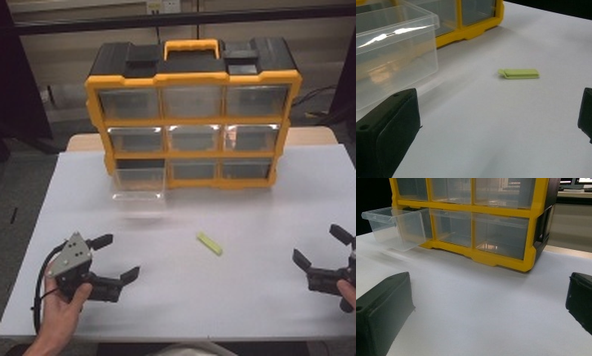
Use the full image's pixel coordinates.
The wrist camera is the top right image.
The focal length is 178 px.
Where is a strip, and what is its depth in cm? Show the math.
Position in the image: (519, 73)
Opposite edges: (498, 73), (539, 73)
Span in the image = 539 - 498 = 41 px
True span ≈ 6.5 cm
Depth = focal length * true span / span in the image = 178 * 6.5 / 41 = 28.2 cm
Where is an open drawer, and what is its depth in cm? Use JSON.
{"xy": [371, 56], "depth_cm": 17.9}
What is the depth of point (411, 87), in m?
0.258
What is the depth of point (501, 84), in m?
0.271
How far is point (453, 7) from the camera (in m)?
0.340
